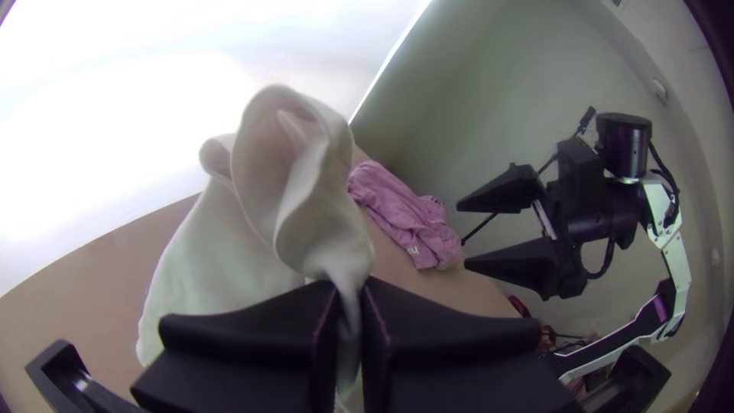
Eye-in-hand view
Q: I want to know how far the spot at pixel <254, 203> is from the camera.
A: Roughly 102 mm.
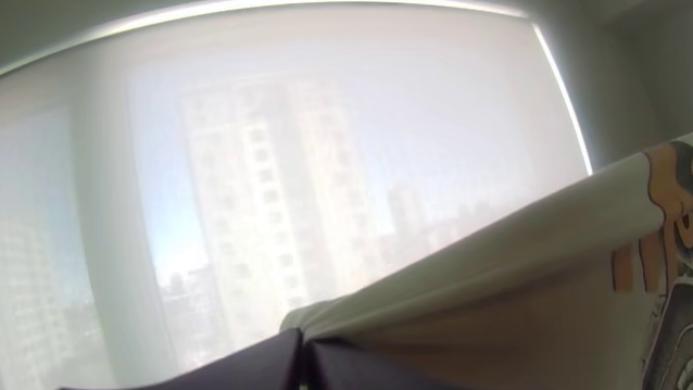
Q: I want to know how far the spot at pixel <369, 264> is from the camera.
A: Roughly 771 mm.
